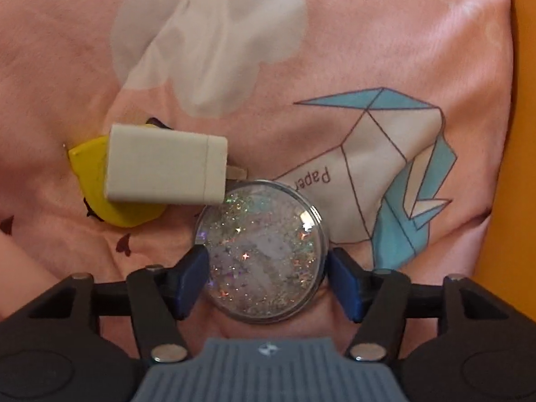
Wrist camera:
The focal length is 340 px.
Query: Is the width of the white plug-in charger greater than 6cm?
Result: no
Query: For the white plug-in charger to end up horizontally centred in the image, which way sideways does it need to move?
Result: right
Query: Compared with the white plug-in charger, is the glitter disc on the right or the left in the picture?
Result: right
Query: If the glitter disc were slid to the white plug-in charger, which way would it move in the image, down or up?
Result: up
